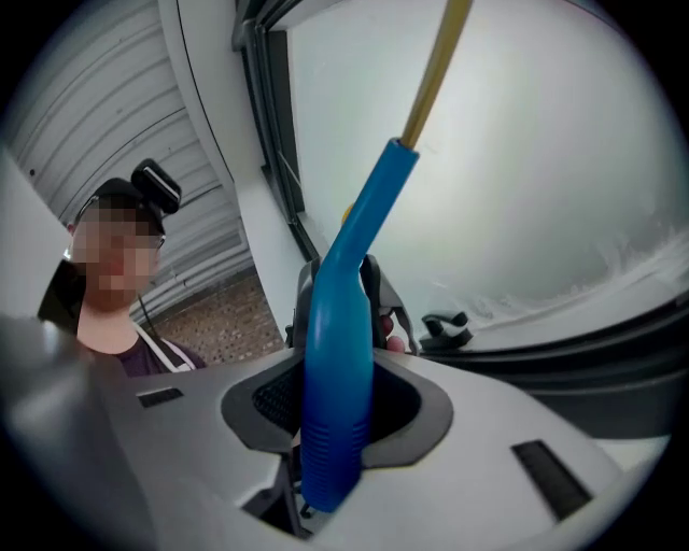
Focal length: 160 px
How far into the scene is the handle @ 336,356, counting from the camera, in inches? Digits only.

3.0

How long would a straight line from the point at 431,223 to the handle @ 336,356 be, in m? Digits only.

0.220

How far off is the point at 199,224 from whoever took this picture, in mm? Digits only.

1409

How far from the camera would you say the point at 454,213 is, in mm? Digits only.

172

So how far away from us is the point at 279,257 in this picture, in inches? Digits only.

31.4

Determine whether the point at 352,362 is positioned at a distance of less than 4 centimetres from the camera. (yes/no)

No

